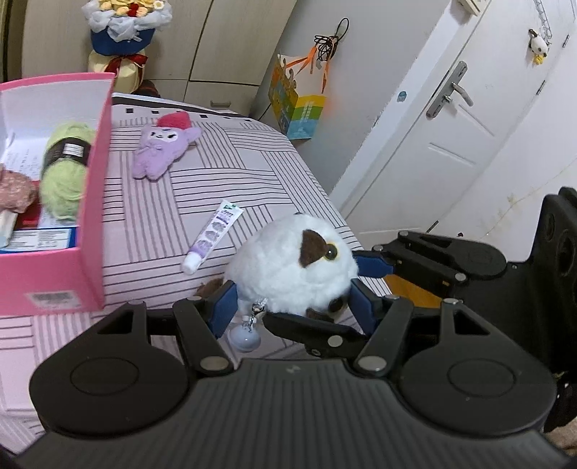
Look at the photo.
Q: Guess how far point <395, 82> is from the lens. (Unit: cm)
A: 61.3 centimetres
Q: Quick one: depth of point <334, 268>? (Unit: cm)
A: 14.4 centimetres
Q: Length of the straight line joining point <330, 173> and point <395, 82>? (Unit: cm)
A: 35.8 centimetres
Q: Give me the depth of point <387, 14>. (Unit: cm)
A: 57.6 centimetres
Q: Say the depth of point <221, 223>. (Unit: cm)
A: 32.4 centimetres
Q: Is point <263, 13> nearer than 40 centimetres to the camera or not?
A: no
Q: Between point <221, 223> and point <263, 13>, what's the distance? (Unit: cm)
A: 97.5 centimetres
